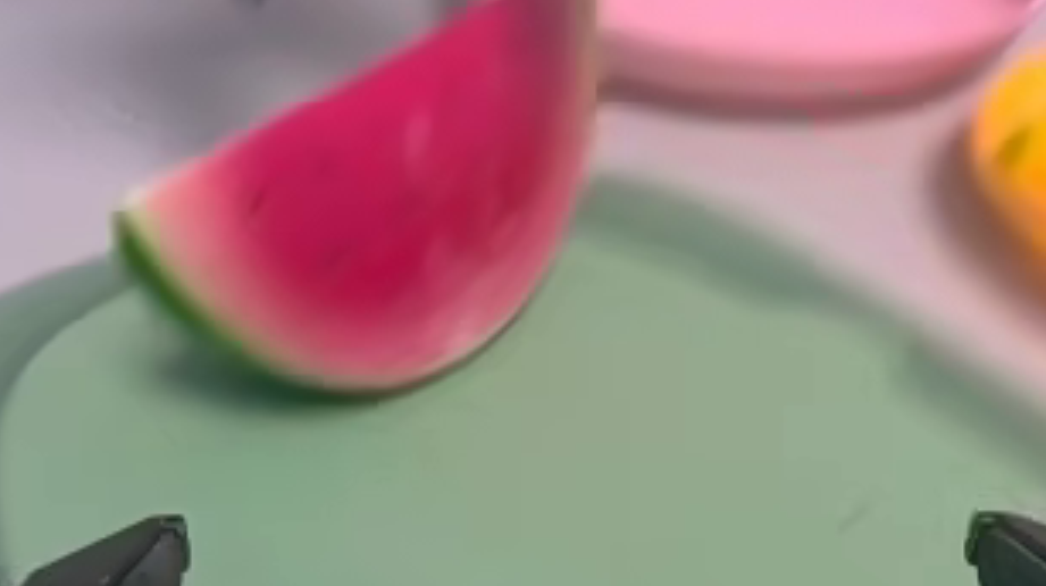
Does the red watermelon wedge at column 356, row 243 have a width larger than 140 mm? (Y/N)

N

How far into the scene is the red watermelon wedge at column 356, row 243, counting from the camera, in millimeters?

236

